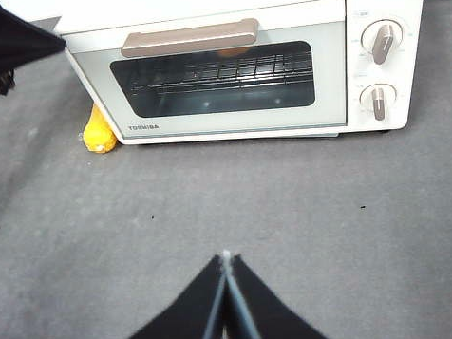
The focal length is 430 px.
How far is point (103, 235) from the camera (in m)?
0.517
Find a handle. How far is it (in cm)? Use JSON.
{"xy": [237, 33], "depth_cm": 39.1}
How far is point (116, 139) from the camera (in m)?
0.593
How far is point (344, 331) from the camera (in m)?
0.396
